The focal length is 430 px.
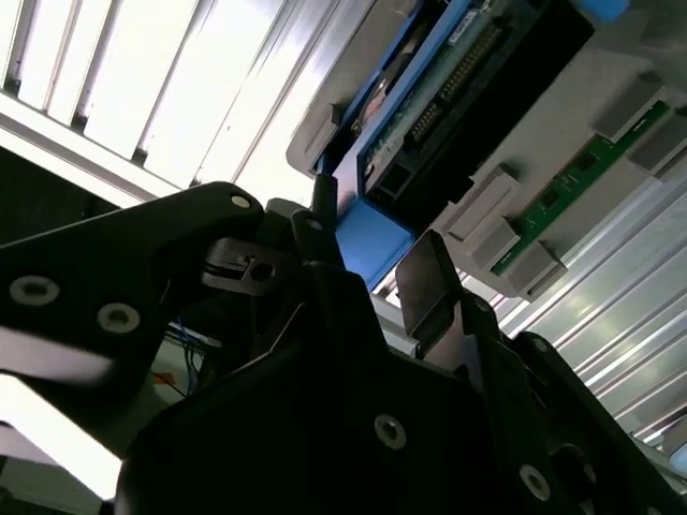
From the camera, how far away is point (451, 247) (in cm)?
30.0

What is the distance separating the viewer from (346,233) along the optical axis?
128 millimetres

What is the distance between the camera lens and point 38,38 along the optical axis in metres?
0.240

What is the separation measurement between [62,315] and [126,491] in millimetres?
27

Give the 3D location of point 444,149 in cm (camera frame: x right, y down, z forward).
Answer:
(2.8, -2.9, 11.6)

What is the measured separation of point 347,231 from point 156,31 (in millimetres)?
195

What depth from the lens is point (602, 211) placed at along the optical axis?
11.43 inches

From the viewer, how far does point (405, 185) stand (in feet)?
0.400

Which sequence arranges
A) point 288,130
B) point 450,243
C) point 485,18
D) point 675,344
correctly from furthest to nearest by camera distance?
point 675,344 > point 450,243 > point 288,130 > point 485,18

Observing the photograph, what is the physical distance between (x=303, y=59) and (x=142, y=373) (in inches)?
8.80

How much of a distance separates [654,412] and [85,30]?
0.556 m

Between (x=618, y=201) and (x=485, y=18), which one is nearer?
(x=485, y=18)

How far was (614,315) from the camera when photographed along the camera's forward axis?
0.346 meters

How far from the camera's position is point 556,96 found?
250mm

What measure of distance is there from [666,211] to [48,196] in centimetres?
138.5

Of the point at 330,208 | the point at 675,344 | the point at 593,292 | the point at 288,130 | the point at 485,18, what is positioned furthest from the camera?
the point at 675,344

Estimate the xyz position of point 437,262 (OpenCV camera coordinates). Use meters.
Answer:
(0.030, 0.002, 0.133)

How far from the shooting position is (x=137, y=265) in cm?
7.5

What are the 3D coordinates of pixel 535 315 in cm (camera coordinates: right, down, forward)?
(15.8, 5.0, 34.6)

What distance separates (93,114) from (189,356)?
45.22 inches

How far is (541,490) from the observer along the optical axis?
6.6 cm

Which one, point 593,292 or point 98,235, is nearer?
point 98,235

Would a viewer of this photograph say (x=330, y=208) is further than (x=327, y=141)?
No
